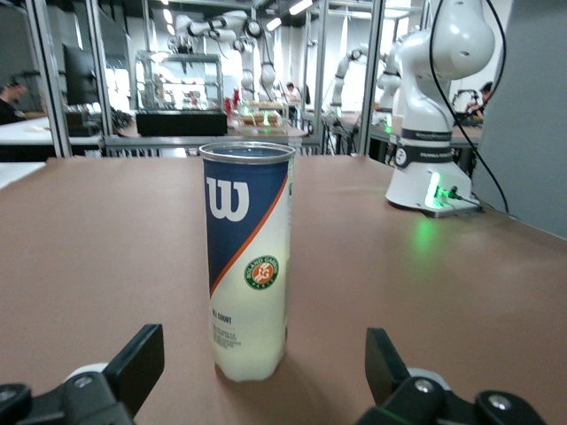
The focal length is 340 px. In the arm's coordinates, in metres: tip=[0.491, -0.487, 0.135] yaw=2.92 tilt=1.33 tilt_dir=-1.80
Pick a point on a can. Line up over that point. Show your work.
Can: pixel (247, 274)
Spot straight below the gripper: below the picture
Gap right in the picture ≈ -0.020 m
Gap up in the picture ≈ 0.106 m
Picture right, in the arm's axes = (cos(yaw), sin(yaw)) = (cos(2.92), sin(2.92)) = (-0.976, 0.220)
Picture up, in the arm's axes = (-sin(yaw), cos(yaw)) = (-0.220, -0.976)
Move = gap right * picture right + gap up * picture up = -0.020 * (-0.976, 0.220) + 0.106 * (-0.220, -0.976) = (-0.004, -0.108) m
New position = tip + move = (0.491, -0.487) + (-0.004, -0.108) = (0.487, -0.595) m
Distance to move = sqrt((-0.004)^2 + (-0.108)^2) = 0.108 m
Lined up to begin with (within 0.02 m)? 0.108 >= 0.02, so no
